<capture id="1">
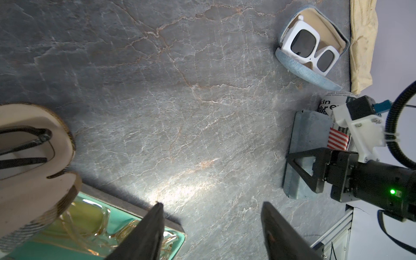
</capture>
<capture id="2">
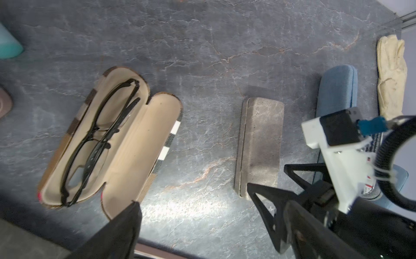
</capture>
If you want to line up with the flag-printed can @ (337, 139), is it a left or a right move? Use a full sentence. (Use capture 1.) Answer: To bring the tool in line with the flag-printed can @ (337, 139), nudge it right.
